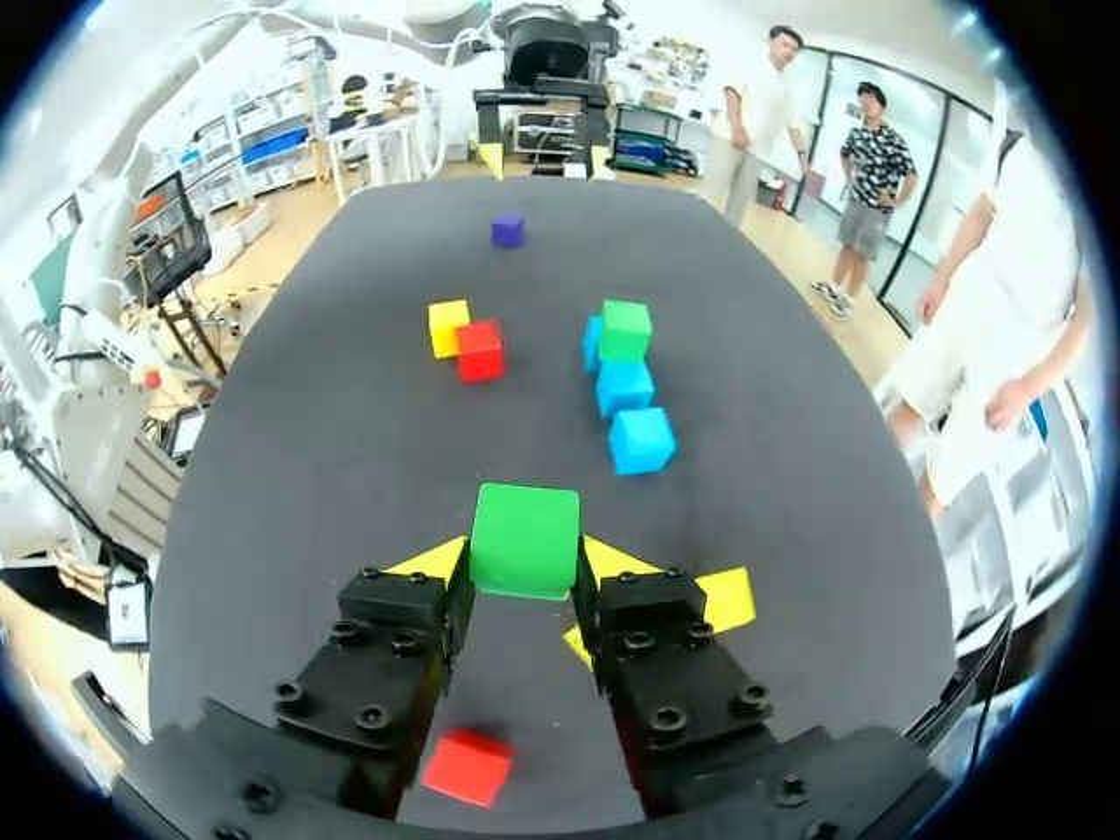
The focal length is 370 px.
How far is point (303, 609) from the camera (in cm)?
15.7
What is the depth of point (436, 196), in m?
0.511
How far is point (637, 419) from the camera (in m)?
0.215
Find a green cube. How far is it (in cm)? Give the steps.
Pixel: (525, 534)
Opposite edges: (469, 537), (578, 547)
Size in the image = √((578 − 469)² + (547 − 537)²) = 109 px
Real size ≈ 2.9 cm
Distance = focal length × real size / size in the image = 370 × 2.9 / 109 = 9.8 cm
